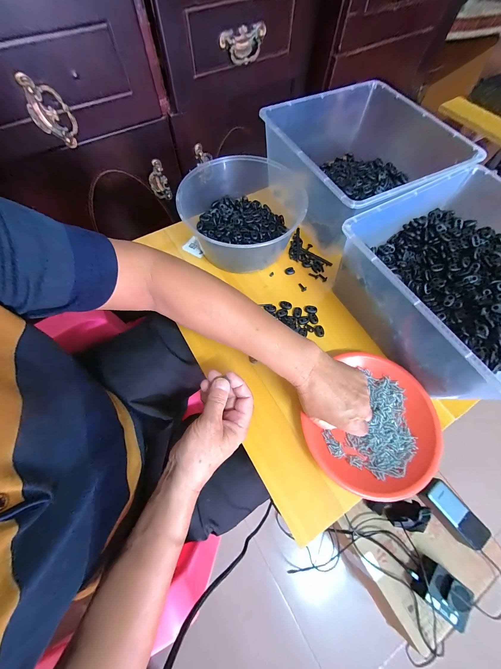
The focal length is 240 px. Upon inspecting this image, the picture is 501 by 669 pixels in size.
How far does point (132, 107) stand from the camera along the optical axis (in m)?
0.410

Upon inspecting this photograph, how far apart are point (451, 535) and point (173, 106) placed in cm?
107.4

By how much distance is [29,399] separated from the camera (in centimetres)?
21.9

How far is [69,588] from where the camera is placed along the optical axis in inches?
9.08

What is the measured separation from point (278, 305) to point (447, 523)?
23.63 inches

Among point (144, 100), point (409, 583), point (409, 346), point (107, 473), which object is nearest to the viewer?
point (107, 473)

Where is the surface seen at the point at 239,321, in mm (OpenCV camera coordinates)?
(-13, -15, 284)

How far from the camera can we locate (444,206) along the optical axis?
1.435ft

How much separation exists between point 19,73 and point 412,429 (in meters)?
0.738

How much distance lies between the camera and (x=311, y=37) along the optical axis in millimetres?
456

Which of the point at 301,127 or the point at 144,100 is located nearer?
the point at 144,100

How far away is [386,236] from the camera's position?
43.1 centimetres

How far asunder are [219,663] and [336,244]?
1.404 m

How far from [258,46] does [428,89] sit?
1.340m

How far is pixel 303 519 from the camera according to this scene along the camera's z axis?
31.6cm

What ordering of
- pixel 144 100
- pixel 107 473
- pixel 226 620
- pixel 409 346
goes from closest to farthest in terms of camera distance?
pixel 107 473 → pixel 409 346 → pixel 144 100 → pixel 226 620

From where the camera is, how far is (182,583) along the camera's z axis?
0.974 feet

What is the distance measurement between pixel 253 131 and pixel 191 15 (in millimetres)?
257

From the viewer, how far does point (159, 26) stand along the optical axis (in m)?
0.374

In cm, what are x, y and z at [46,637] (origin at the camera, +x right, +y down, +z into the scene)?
(-17.1, 25.4, 20.1)

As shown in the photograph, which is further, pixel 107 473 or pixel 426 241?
pixel 426 241

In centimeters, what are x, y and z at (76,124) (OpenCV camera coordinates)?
(-27.9, -33.5, 38.2)

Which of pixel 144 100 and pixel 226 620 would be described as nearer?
pixel 144 100
